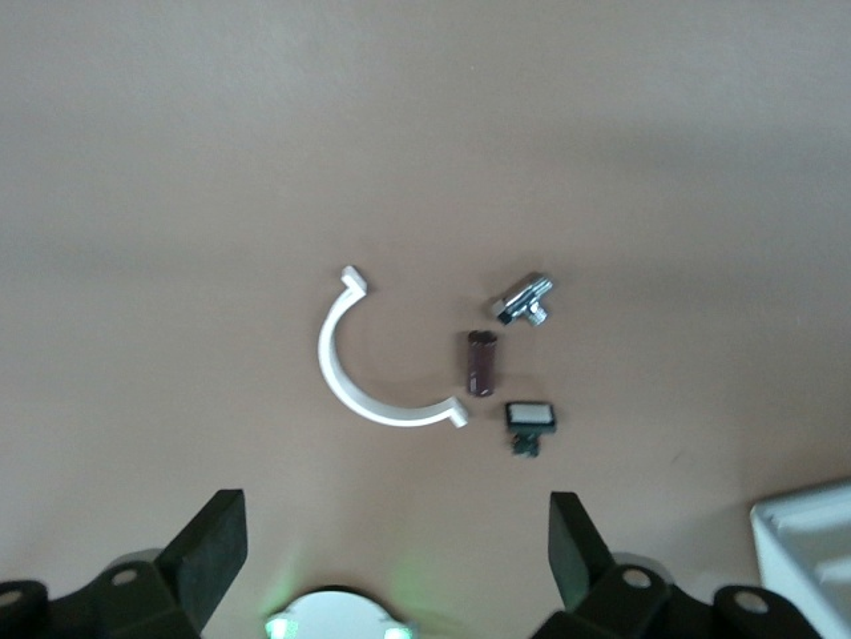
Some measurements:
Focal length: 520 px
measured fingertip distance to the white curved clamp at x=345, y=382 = 14.9 in
